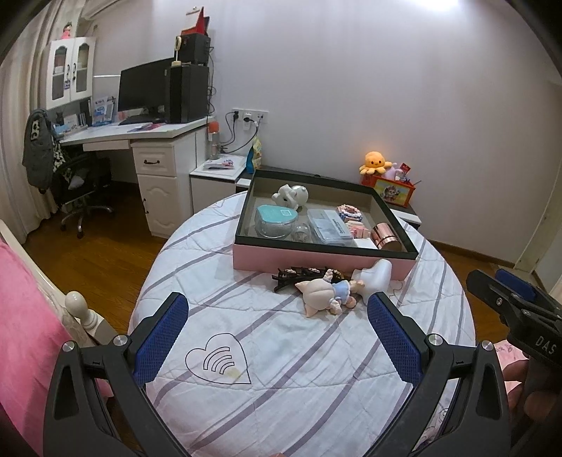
Measure how far point 118,131 and point 201,88 are from each other. [m] Format: JSON
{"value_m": 0.603}

Measure how far point 336,149 and point 242,373 are from each other. [m] Format: JSON
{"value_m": 1.437}

Measure how far point 262,279 and point 206,287 are from each other. [m] Format: JSON
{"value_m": 0.078}

How far away from the viewer does point 118,131 sit? [m] Format: JSON
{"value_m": 0.998}

